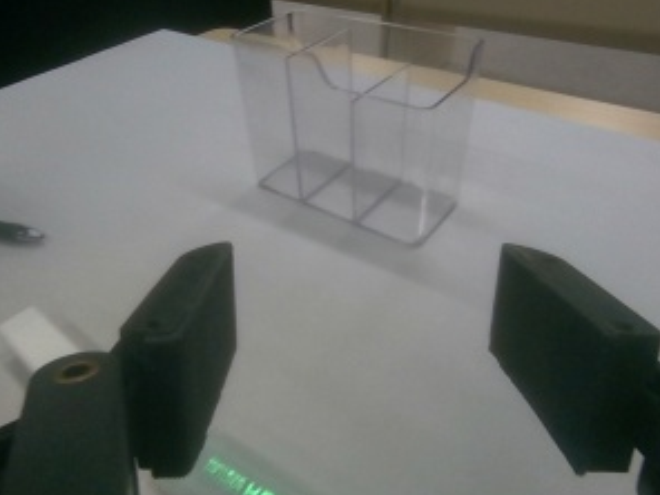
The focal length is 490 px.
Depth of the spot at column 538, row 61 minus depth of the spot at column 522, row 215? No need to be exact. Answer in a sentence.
The spot at column 538, row 61 is 1963 mm farther back.
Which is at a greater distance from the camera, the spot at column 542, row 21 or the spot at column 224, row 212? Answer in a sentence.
The spot at column 542, row 21 is deeper.
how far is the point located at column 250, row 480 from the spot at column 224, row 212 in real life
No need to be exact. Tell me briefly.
Looks like 184 mm.
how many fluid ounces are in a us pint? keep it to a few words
16 fluid ounces
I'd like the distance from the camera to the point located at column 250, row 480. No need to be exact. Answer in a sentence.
It's roughly 173 mm from the lens.
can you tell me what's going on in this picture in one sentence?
two dark gripper fingers are held open over a white tabletop, with a clear plastic organizer standing further back and a few small items partly in view at the left and bottom.
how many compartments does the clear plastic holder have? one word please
three
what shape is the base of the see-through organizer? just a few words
a rounded-corner rectangle
